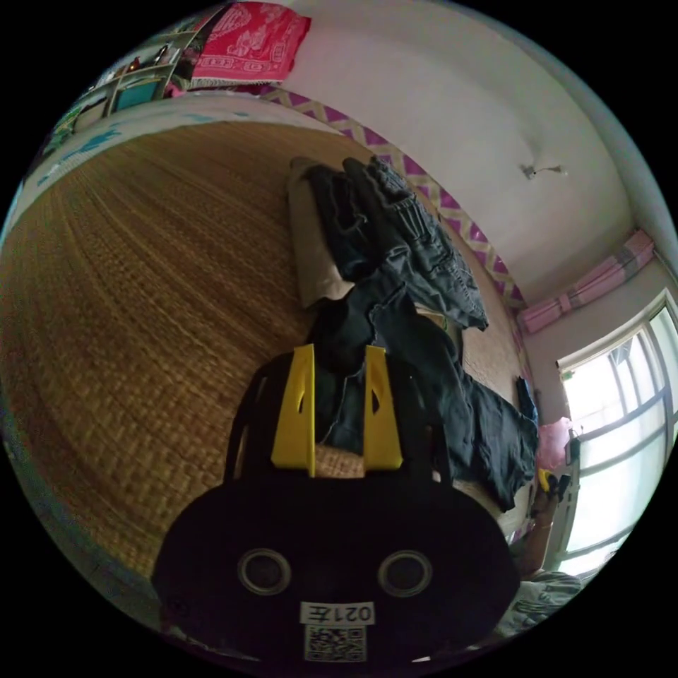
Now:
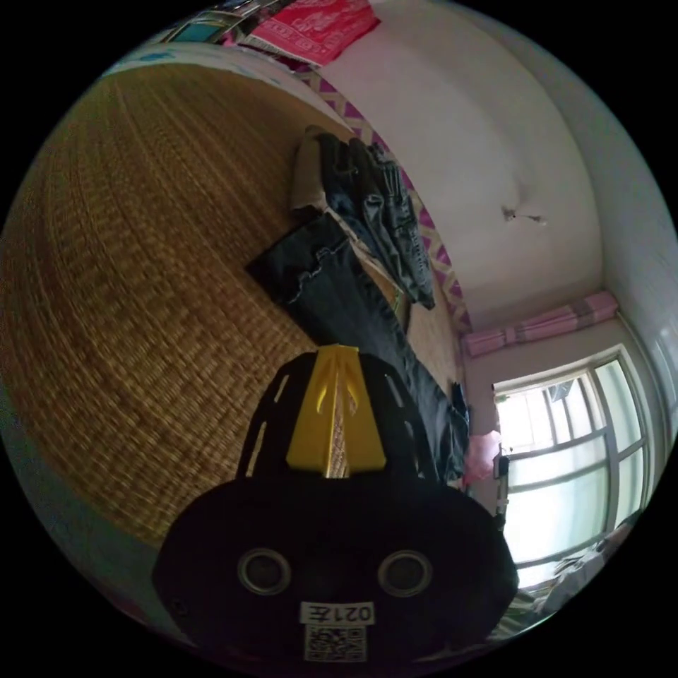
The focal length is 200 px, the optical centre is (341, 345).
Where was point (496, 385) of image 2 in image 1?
[560, 361]
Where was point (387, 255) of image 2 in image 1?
[426, 296]
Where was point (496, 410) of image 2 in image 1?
[563, 389]
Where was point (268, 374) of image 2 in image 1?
hidden
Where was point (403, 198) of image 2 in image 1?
[432, 234]
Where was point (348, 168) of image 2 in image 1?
[354, 218]
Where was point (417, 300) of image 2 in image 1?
[467, 326]
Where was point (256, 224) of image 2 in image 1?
[271, 353]
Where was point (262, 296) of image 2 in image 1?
hidden
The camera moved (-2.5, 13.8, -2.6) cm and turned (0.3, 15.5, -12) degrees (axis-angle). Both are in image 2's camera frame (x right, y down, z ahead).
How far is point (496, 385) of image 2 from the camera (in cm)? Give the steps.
In image 1: (560, 361)
Lens distortion: too large to triangulate
Depth by eye ≈ 179.2 cm
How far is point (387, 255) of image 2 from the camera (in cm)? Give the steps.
In image 1: (426, 296)
Lens distortion: too large to triangulate
Depth by eye ≈ 41.9 cm
